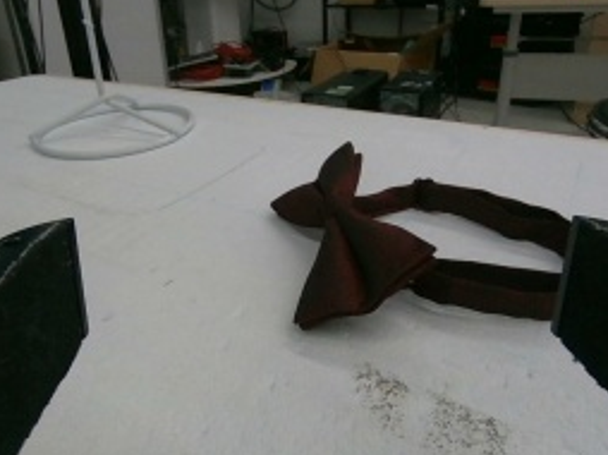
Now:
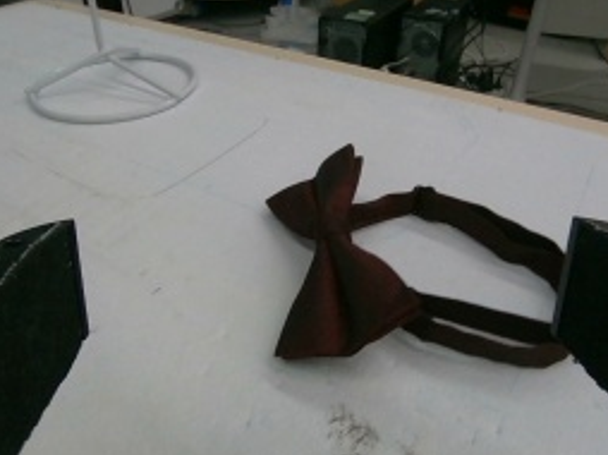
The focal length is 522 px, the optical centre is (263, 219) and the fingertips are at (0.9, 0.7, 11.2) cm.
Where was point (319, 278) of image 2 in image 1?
[332, 248]
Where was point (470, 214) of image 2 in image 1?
[470, 198]
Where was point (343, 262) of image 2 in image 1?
[354, 230]
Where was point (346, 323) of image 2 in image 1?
[363, 284]
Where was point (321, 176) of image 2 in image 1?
[324, 171]
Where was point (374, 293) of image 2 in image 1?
[388, 249]
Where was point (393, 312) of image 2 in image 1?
[409, 261]
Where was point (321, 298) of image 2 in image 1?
[336, 264]
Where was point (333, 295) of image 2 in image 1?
[348, 261]
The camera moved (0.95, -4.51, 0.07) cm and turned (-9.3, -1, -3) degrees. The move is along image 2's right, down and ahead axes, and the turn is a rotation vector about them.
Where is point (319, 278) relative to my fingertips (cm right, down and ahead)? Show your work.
Same point in image 1: (332, 248)
Lens distortion: small
Without the rotation = (332, 248) rotated by (9.3, 1, 3) degrees = (342, 167)
Disparity in y = 167 - 278 = -111 px
Pixels from centre = 167 - 219 = -52 px
Depth = (focal length * move down - pixels from centre * move ahead) / disparity = (522 * (-4.51) - (-52) * 0.07) / (-111) = (-2354.22 - (-3.64)) / (-111) = -2350.58 / (-111) = 21.2 cm
Right of the camera = (x - centre x) * depth / focal length = (319 - 263) * 21.2 / 522 = 2.3 cm
Down from the camera = (y - centre y) * depth / focal length = (278 - 219) * 21.2 / 522 = 2.4 cm
From the fingertips = (right, down, depth) - fingertips = (2.3, 2.4, 21.2) - (0.9, 0.7, 11.2) = (1.4, 1.7, 10.0) cm
Between the fingers? no
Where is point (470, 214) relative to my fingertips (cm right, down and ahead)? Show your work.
Same point in image 1: (470, 198)
Lens distortion: small
Without the rotation = (470, 198) rotated by (9.3, 1, 3) degrees = (488, 123)
Disparity in y = 123 - 214 = -91 px
Pixels from centre = 123 - 219 = -96 px
Depth = (focal length * move down - pixels from centre * move ahead) / disparity = (522 * (-4.51) - (-96) * 0.07) / (-91) = (-2354.22 - (-6.72)) / (-91) = -2347.5 / (-91) = 25.8 cm
Right of the camera = (x - centre x) * depth / focal length = (470 - 263) * 25.8 / 522 = 10.2 cm
Down from the camera = (y - centre y) * depth / focal length = (214 - 219) * 25.8 / 522 = -0.2 cm
From the fingertips = (right, down, depth) - fingertips = (10.2, -0.2, 25.8) - (0.9, 0.7, 11.2) = (9.3, -0.9, 14.6) cm
Between the fingers? no
